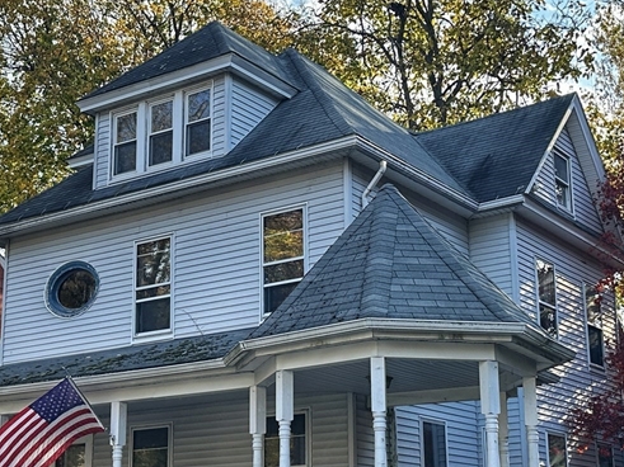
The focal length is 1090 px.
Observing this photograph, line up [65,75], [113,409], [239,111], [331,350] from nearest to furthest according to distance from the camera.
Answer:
[331,350]
[113,409]
[239,111]
[65,75]

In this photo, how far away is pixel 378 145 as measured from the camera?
16033 millimetres

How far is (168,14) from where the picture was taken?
1206 inches

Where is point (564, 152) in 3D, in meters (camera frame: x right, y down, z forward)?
(4.69, -1.48, 20.35)

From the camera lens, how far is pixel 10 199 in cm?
2901

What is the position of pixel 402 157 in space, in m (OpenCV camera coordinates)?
(1.38, -1.15, 16.82)

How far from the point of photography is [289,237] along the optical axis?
1620 centimetres

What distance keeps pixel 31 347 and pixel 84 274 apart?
1.57 metres

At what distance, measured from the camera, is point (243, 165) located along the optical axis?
53.6ft

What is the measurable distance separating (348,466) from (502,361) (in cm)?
325

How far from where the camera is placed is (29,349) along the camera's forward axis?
18493mm

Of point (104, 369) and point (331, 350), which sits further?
point (104, 369)

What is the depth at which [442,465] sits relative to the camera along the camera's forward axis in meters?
16.2

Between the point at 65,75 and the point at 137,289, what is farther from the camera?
the point at 65,75

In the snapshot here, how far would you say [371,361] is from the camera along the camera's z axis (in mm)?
11680

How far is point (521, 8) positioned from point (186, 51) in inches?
561

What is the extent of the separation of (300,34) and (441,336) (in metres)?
20.9

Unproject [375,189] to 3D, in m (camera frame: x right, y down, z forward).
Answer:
(0.94, -0.64, 16.19)

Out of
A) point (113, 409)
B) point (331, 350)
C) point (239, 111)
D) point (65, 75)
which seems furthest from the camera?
point (65, 75)

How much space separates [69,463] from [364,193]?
6.61 m

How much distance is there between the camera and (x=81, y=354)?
57.9ft

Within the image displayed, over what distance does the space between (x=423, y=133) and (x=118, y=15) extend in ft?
39.1

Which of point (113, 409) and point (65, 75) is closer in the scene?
point (113, 409)
